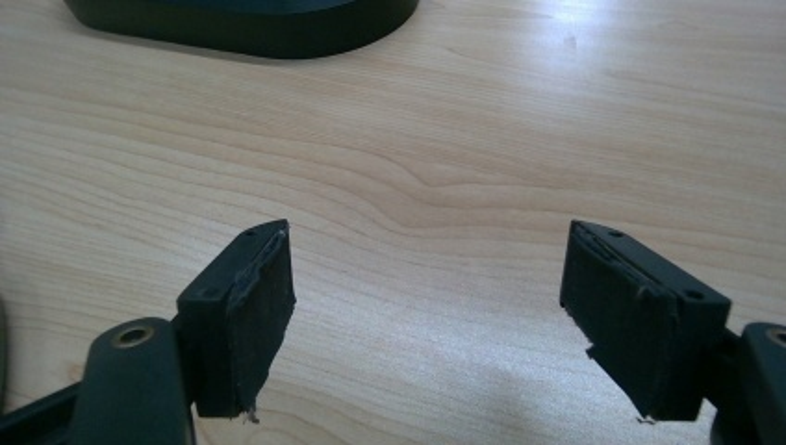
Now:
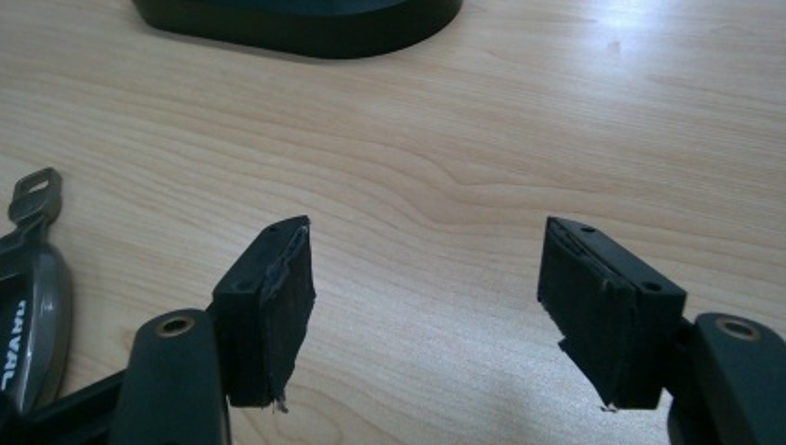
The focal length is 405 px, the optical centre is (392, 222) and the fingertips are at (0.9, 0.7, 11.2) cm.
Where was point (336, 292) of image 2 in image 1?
[304, 306]
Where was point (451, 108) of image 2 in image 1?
[414, 108]
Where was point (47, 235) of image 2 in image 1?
out of view
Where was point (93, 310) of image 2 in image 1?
[32, 345]
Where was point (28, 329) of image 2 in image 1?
out of view
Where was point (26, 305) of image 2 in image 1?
out of view
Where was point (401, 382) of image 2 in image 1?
[378, 397]
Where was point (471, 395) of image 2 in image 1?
[451, 405]
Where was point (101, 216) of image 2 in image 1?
[38, 237]
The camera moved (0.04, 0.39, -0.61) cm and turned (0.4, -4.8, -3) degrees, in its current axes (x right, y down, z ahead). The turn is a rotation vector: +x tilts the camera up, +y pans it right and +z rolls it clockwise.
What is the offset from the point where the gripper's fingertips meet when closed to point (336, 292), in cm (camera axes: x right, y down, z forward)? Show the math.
Match in image 1: (304, 306)
Lens distortion: small
Without the rotation = (304, 306) rotated by (-0.4, 4.8, 3) degrees = (335, 304)
Disparity in y = 304 - 292 = 12 px
Pixels from centre = 304 - 222 = 82 px
Depth = (focal length × move down - pixels from centre × move ahead) / disparity = (405 × 0.39 - 82 × (-0.61)) / 12 = (157.95 - (-50.02)) / 12 = 207.97 / 12 = 17.3 cm
Right of the camera = (x - centre x) × depth / focal length = (336 - 392) × 17.3 / 405 = -2.4 cm
Down from the camera = (y - centre y) × depth / focal length = (292 - 222) × 17.3 / 405 = 3.0 cm
From the fingertips = (right, down, depth) - fingertips = (-2.4, 3.0, 17.3) - (0.9, 0.7, 11.2) = (-3.3, 2.3, 6.1) cm
Between the fingers? no
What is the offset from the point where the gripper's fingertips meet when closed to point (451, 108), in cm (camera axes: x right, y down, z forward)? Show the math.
Match in image 1: (414, 108)
Lens distortion: small
Without the rotation = (414, 108) rotated by (-0.4, 4.8, 3) degrees = (454, 112)
Disparity in y = 112 - 108 = 4 px, too small to triangulate
Depth by eye ≈ 22.5 cm
Right of the camera = (x - centre x) × depth / focal length = (451 - 392) × 22.5 / 405 = 3.3 cm
Down from the camera = (y - centre y) × depth / focal length = (108 - 222) × 22.5 / 405 = -6.3 cm
From the fingertips = (right, down, depth) - fingertips = (3.3, -6.3, 22.5) - (0.9, 0.7, 11.2) = (2.4, -7.0, 11.3) cm
Between the fingers? no
